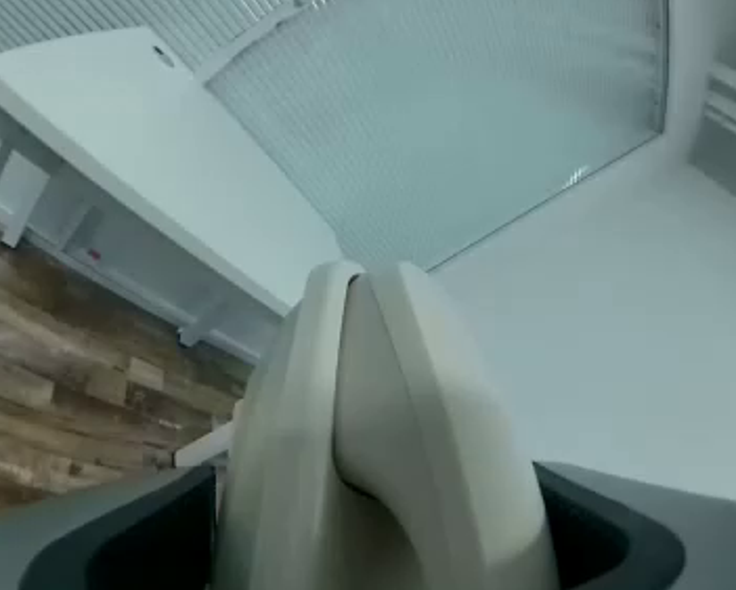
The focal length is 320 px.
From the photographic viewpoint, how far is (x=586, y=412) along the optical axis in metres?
0.911

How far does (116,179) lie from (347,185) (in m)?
0.832

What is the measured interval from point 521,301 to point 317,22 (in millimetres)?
1156

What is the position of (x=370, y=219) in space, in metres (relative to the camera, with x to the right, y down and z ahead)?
(0.007, -0.282, 1.164)

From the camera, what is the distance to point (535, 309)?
1142 mm

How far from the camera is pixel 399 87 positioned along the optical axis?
85.3 cm

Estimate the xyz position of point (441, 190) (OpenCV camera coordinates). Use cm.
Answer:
(27.4, -39.8, 114.9)

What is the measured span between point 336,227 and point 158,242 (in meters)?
0.841

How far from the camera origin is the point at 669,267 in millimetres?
941

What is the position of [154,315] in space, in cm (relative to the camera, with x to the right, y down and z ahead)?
(-86.7, 7.6, 115.0)

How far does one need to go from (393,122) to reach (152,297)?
1.086m

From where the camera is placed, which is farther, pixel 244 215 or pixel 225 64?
pixel 225 64

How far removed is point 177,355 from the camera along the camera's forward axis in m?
1.148

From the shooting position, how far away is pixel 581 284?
109.3 cm

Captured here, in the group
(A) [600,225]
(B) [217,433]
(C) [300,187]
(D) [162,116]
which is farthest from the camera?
(A) [600,225]

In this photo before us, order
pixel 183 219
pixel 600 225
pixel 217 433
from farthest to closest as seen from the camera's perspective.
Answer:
1. pixel 600 225
2. pixel 217 433
3. pixel 183 219

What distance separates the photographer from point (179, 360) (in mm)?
1148

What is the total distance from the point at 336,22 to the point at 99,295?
1.165m

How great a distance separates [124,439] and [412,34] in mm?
1440

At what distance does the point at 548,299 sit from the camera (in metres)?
1.133

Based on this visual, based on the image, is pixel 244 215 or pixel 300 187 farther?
pixel 300 187

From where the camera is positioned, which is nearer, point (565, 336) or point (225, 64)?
point (225, 64)

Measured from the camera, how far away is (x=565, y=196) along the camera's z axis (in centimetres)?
126.8
